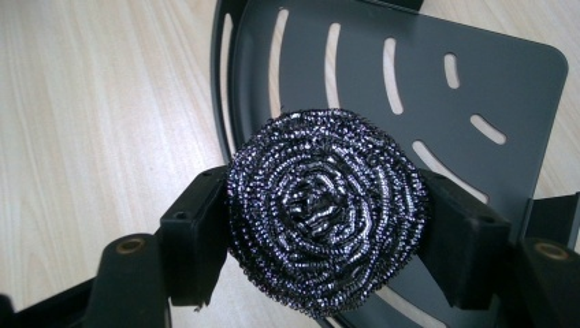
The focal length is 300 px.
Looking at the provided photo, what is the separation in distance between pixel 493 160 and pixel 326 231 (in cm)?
16.3

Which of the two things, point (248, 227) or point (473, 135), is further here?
point (473, 135)

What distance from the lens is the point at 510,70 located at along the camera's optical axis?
0.631 feet

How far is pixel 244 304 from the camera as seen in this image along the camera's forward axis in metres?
0.189

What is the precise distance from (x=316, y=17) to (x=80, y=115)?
7.67 inches

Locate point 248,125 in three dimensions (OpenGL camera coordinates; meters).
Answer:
(-0.029, 0.027, -0.207)

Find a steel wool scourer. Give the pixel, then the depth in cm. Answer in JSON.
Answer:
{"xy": [327, 205], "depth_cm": 7.5}

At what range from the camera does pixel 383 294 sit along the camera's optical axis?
7.07 inches

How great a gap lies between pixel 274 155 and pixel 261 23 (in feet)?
0.567

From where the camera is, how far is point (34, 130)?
0.230 meters

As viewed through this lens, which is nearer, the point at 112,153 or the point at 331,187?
the point at 331,187

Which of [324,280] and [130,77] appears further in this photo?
[130,77]

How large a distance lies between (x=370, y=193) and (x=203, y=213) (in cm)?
4.1

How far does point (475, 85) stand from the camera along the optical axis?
0.194 meters

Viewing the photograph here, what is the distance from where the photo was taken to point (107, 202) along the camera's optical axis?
8.36 inches

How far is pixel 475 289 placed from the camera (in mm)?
68

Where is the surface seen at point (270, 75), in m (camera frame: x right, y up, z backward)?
(-0.014, 0.063, -0.213)

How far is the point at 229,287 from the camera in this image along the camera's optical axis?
0.192m
